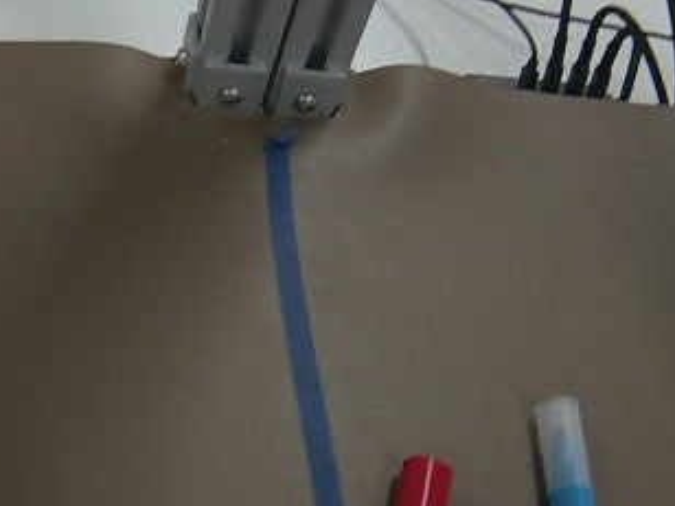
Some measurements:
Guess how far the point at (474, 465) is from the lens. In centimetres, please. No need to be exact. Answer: 36 cm
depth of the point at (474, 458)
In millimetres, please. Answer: 360 mm
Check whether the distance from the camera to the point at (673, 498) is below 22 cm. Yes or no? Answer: no
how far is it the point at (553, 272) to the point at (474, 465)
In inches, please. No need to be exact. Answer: 4 in
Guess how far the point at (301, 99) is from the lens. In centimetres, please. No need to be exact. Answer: 43 cm
